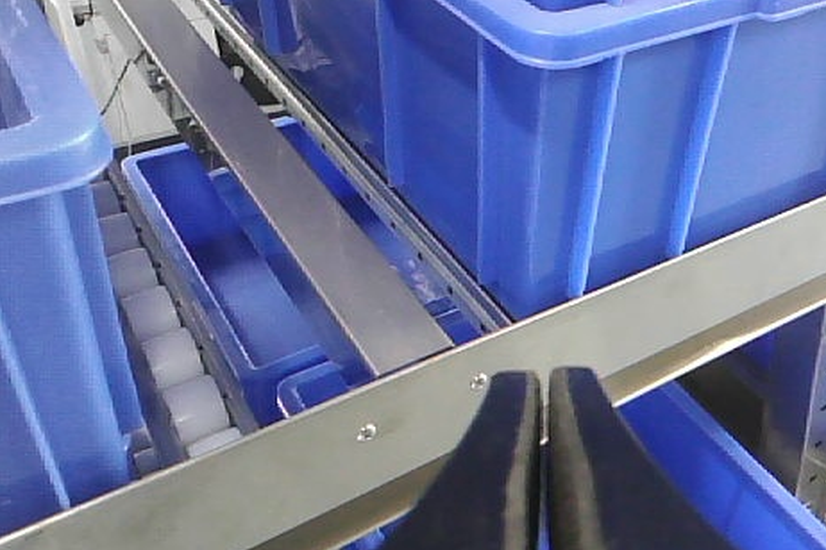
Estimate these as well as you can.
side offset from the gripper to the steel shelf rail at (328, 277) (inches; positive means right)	-4.0
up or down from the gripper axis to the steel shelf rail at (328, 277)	down
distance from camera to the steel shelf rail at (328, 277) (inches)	17.2
